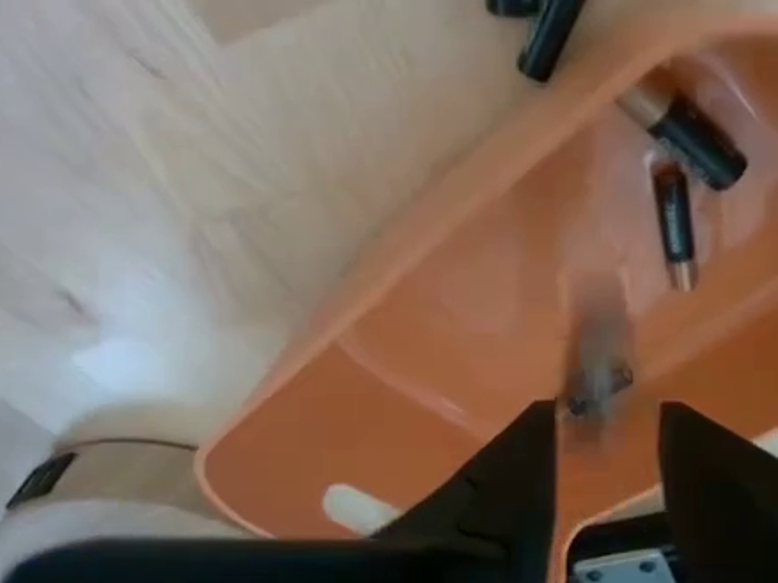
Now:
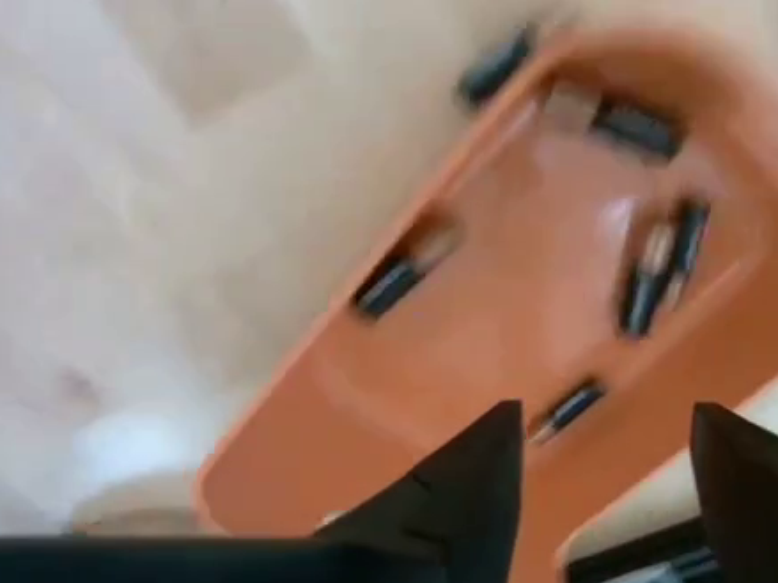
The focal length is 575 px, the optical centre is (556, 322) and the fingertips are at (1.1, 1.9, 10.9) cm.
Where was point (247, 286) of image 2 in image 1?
[261, 229]
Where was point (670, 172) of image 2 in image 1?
[728, 194]
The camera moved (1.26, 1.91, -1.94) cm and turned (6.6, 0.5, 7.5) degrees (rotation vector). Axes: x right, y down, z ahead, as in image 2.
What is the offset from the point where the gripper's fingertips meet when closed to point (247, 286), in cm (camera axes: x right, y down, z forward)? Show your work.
Match in image 1: (261, 229)
Lens distortion: small
Without the rotation = (261, 229) rotated by (-6.6, -0.5, -7.5) degrees = (252, 335)
Shift in y = 335 - 286 = 49 px
Pixels from centre = 335 - 322 = 13 px
Depth = (focal length * move down - pixels from centre * move ahead) / shift = (575 * 1.91 - 13 * (-1.94)) / 49 = (1098.25 - (-25.22)) / 49 = 1123.47 / 49 = 22.9 cm
Right of the camera = (x - centre x) * depth / focal length = (247 - 556) * 22.9 / 575 = -12.3 cm
Down from the camera = (y - centre y) * depth / focal length = (286 - 322) * 22.9 / 575 = -1.4 cm
Offset = (right, down, depth) - fingertips = (-12.3, -1.4, 22.9) - (1.1, 1.9, 10.9) = (-13.4, -3.3, 12.0) cm
Would closing now pinch that exact spot? no
